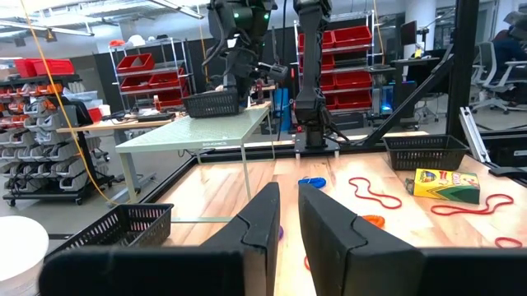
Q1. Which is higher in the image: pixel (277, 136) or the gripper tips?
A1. Pixel (277, 136).

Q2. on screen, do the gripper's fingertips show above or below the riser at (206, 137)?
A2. Below.

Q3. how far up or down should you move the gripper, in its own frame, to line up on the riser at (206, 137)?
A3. Down by 8.0 centimetres.

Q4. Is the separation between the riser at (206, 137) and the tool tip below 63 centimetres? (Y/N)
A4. Y.

